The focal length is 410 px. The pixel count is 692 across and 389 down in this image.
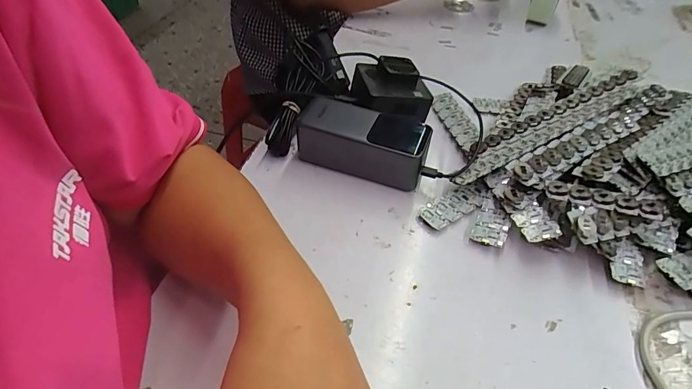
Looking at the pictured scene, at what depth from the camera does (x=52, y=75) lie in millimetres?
207

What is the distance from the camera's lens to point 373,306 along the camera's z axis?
323 millimetres

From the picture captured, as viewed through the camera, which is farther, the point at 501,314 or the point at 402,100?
the point at 402,100

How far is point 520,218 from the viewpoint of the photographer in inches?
14.24

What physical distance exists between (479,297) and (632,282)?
0.127 meters

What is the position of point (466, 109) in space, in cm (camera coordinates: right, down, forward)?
(14.1, -10.0, 48.5)

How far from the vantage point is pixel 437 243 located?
371 millimetres

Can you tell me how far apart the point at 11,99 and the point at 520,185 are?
36.3cm

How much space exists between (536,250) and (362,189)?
17.0cm

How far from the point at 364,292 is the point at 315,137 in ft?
0.532

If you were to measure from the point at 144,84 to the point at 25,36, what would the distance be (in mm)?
85

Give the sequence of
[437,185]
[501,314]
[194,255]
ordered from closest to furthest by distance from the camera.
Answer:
[194,255] < [501,314] < [437,185]

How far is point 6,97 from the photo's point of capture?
0.631 ft

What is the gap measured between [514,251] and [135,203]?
308 mm

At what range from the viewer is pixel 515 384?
0.944 ft

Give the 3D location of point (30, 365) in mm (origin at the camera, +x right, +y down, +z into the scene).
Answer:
(-134, 73, 175)

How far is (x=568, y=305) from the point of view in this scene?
12.84 inches

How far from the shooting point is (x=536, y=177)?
370 millimetres

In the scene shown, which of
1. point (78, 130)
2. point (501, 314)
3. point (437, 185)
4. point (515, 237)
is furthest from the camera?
point (437, 185)

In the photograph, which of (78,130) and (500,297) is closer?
(78,130)

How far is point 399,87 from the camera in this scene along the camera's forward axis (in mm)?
449

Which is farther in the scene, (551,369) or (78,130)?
(551,369)

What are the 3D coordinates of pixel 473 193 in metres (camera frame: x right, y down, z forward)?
(0.125, -0.001, 0.403)
